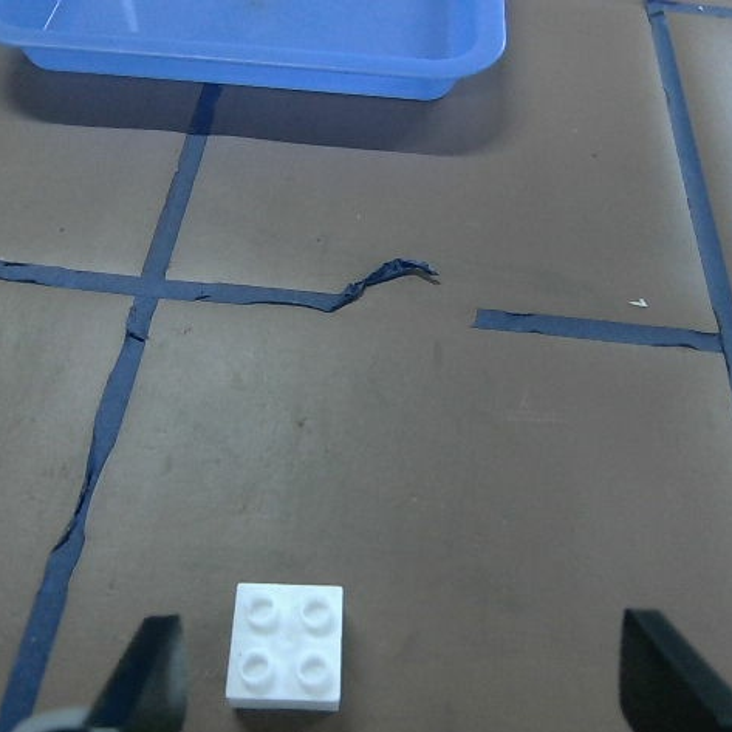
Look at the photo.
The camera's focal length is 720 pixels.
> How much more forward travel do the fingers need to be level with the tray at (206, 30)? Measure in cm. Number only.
25.7
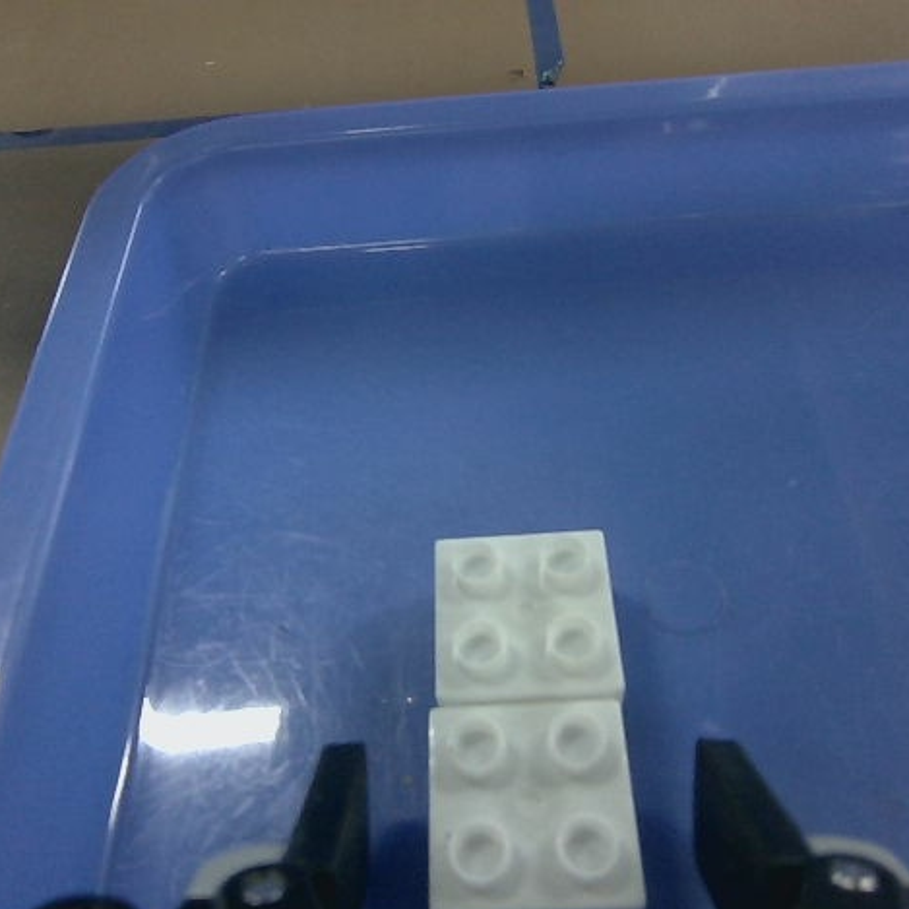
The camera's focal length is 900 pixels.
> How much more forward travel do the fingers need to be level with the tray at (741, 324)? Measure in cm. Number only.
7.5
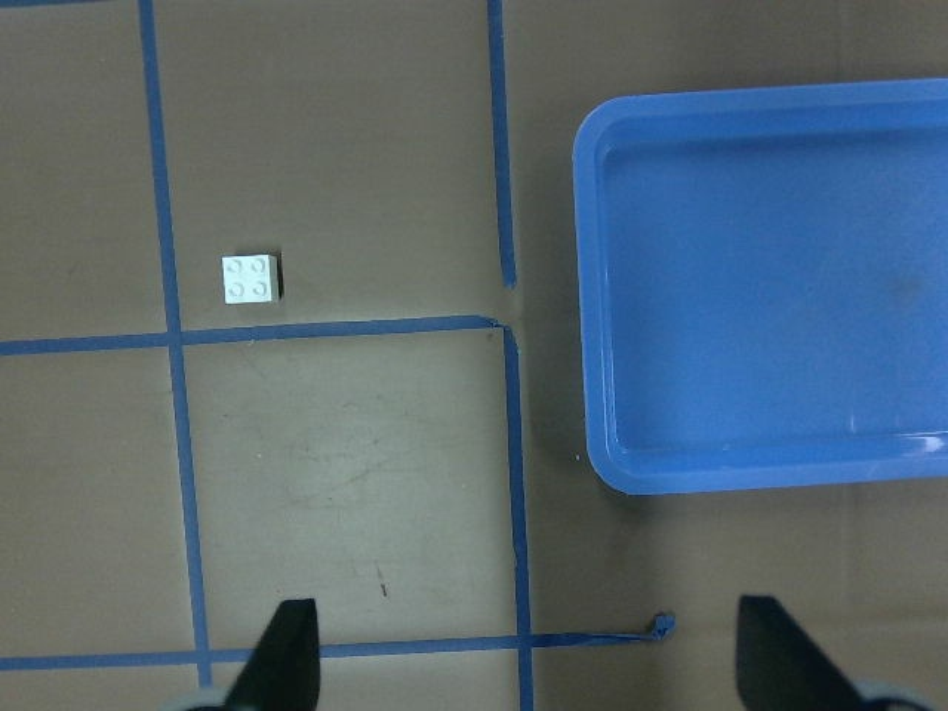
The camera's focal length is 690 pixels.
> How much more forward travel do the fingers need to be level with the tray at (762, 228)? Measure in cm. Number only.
34.0
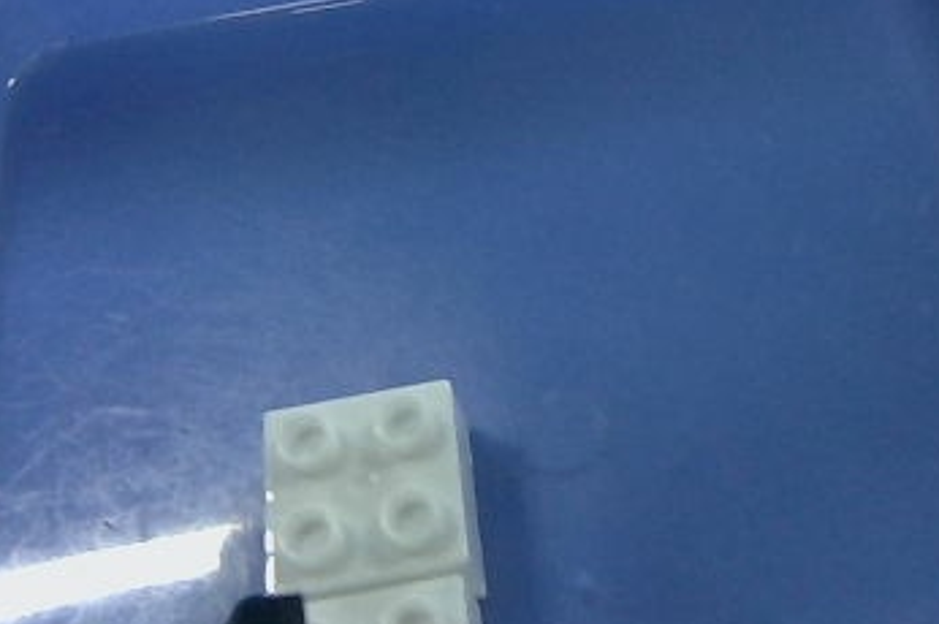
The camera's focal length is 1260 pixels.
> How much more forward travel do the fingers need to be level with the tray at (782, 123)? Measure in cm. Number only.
11.0
